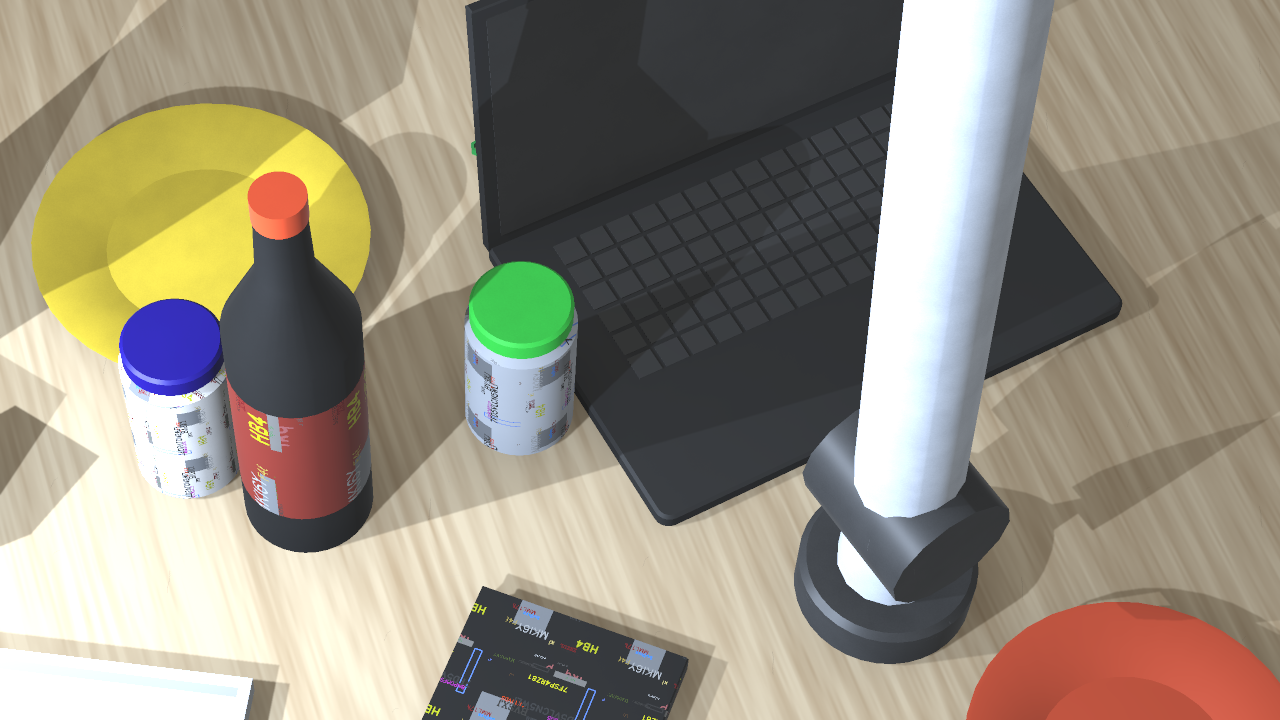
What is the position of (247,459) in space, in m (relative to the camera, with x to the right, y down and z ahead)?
(-0.221, 0.056, 1.520)

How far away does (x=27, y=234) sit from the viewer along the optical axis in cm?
169.8

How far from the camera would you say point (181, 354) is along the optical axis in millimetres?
1503

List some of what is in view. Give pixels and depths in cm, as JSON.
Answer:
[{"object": "plate", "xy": [181, 214], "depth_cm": 170.7}, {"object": "laptop", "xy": [721, 221], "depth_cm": 171.4}]

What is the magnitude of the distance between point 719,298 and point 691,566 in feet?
0.607

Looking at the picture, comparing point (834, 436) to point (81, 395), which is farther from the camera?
point (81, 395)

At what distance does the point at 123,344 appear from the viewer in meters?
1.505

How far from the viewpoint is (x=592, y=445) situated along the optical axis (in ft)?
5.362

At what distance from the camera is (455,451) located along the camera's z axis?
5.339 feet

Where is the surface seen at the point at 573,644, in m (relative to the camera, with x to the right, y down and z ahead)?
(-0.038, 0.163, 1.545)

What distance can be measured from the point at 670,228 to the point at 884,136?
0.161 metres

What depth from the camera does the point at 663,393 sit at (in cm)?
164.3

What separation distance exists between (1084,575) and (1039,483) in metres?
0.066

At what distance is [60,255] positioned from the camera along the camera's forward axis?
1676 mm

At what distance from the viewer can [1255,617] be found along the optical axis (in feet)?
5.226

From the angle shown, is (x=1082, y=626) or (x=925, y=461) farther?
(x=1082, y=626)

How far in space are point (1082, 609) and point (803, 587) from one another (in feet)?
0.540
